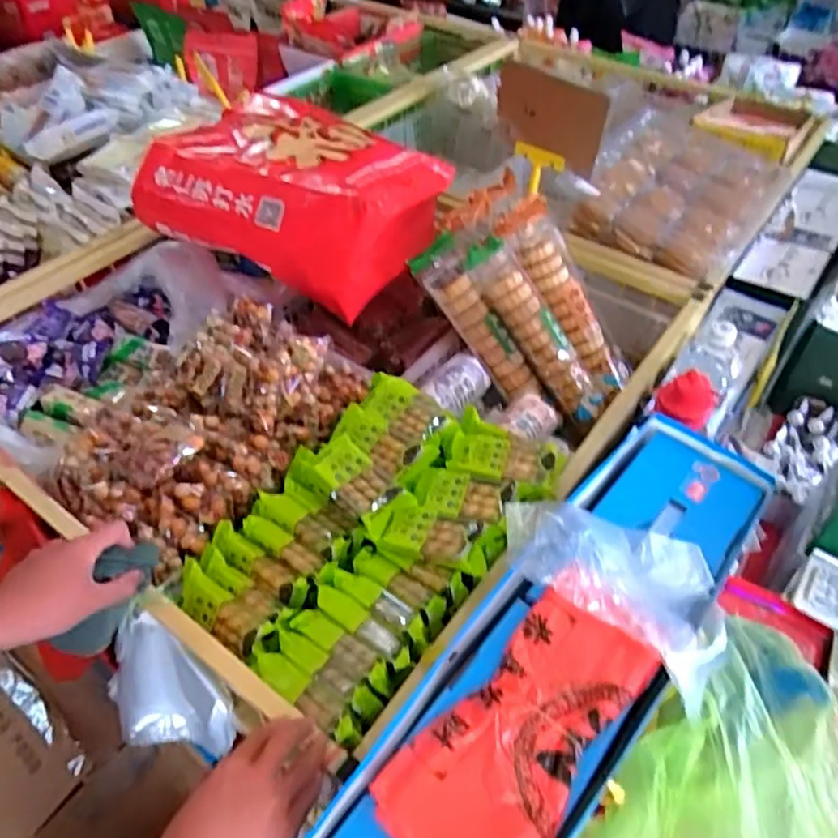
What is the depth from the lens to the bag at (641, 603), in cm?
57.5
